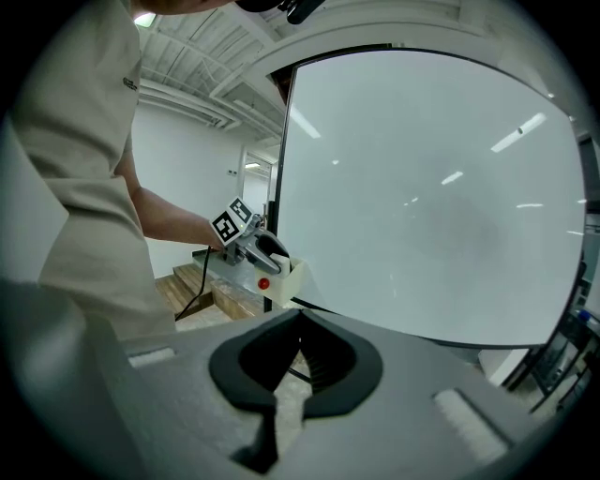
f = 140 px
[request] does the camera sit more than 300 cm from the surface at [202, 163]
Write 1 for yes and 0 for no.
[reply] 0
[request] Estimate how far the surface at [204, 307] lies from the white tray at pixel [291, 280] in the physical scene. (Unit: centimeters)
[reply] about 153.4 cm
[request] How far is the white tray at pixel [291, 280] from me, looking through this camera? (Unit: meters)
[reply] about 0.364 m
